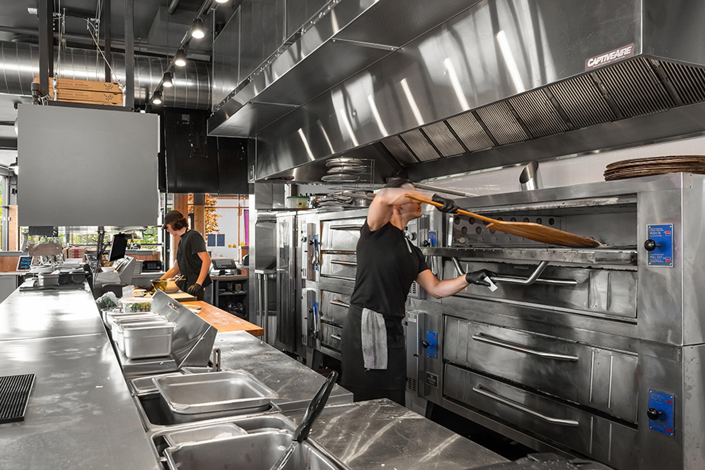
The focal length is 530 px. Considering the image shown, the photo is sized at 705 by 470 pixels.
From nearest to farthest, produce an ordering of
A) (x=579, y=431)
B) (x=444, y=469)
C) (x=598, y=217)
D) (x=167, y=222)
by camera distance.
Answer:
1. (x=444, y=469)
2. (x=579, y=431)
3. (x=598, y=217)
4. (x=167, y=222)

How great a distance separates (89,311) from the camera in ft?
10.6

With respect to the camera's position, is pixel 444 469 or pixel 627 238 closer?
pixel 444 469

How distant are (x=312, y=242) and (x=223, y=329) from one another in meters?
2.59

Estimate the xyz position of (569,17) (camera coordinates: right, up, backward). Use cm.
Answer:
(99, 99, -242)

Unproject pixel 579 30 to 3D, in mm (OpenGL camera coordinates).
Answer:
(1011, 914, -2361)

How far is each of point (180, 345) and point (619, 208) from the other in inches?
92.5

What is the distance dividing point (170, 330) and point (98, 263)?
3.43m

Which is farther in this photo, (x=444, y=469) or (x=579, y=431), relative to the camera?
(x=579, y=431)

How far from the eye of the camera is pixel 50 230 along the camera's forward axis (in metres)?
3.79

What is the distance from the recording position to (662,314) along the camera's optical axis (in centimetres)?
216

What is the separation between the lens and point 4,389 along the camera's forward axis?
4.81ft

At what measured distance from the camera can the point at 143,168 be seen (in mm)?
2549

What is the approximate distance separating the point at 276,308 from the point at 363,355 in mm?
3773

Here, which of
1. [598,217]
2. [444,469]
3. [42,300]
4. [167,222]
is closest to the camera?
[444,469]

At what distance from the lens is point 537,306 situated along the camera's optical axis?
2.80 meters

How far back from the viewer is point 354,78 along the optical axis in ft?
14.1

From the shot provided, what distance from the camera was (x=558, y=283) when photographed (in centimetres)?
268

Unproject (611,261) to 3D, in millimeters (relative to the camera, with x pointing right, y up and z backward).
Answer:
(1128, -118, -2309)

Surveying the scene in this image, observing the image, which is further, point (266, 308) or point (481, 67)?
point (266, 308)

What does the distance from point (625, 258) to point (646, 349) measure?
0.39 m

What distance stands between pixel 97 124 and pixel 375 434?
1.93 m

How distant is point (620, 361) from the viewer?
2.36 meters
